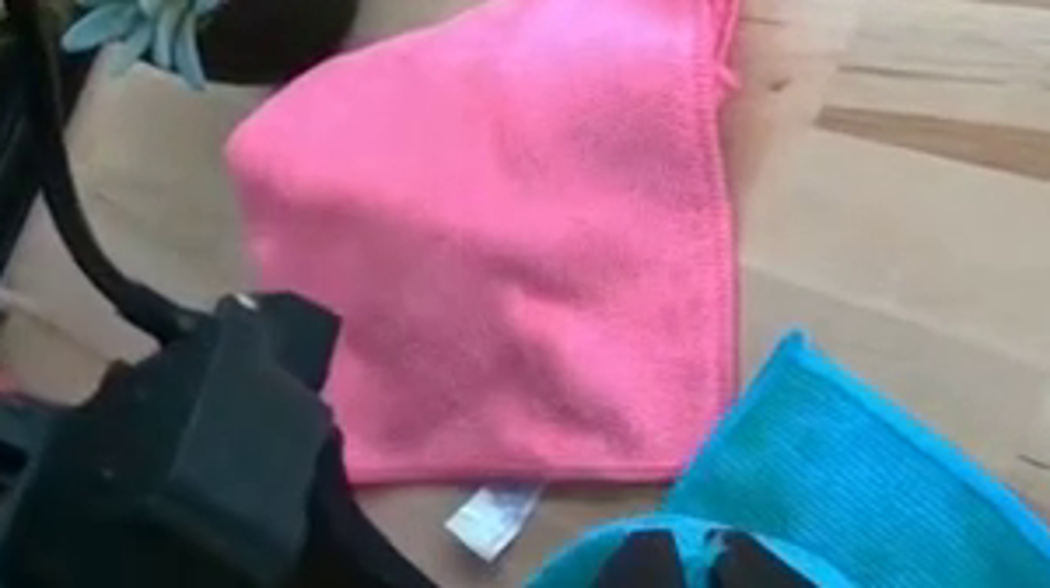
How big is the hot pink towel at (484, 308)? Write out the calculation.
Actual span ≈ 15.7 cm
Edges: (484, 5), (484, 477)
Span in the image = 477 − 5 = 472 px
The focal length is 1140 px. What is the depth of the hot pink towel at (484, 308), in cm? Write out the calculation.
Distance = focal length × actual span ÷ span in the image = 1140 × 15.7 ÷ 472 = 37.9 cm
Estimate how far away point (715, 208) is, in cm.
33.0
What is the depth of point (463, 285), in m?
0.356
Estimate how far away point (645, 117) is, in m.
0.334
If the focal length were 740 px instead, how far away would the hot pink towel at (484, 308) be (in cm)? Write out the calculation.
Distance = focal length × actual span ÷ span in the image = 740 × 15.7 ÷ 472 = 24.6 cm
